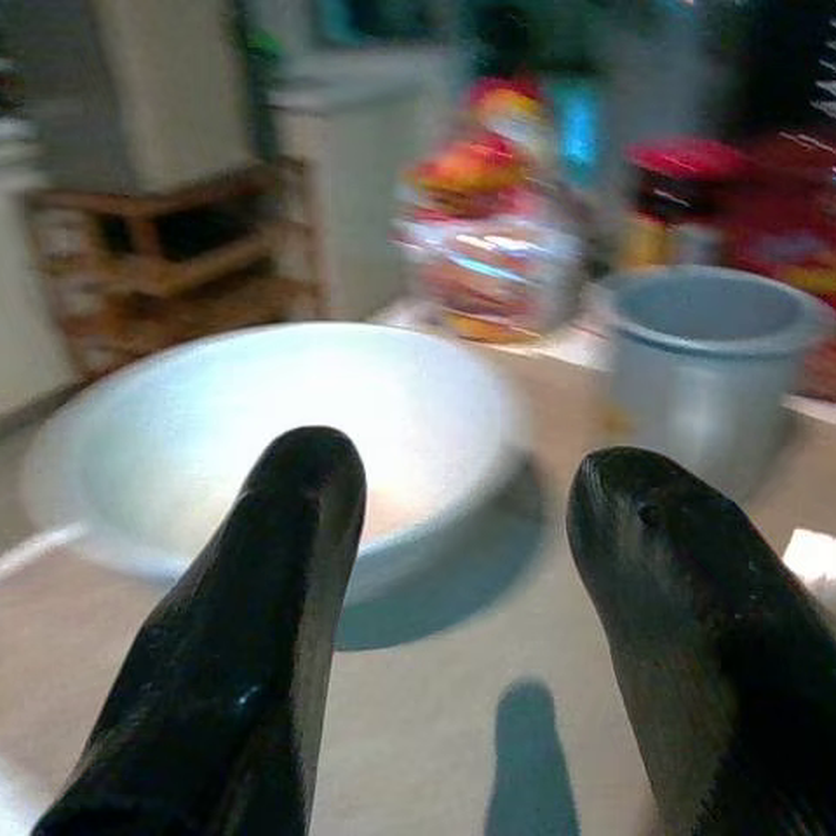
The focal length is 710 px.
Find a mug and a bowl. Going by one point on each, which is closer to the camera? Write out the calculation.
Mug: at (711, 357), depth ≈ 25.6 cm
Bowl: at (244, 410), depth ≈ 29.0 cm
Comparison: 25.6 < 29.0
Answer: mug
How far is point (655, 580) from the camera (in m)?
0.07
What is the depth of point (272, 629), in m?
0.06
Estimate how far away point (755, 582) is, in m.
0.07
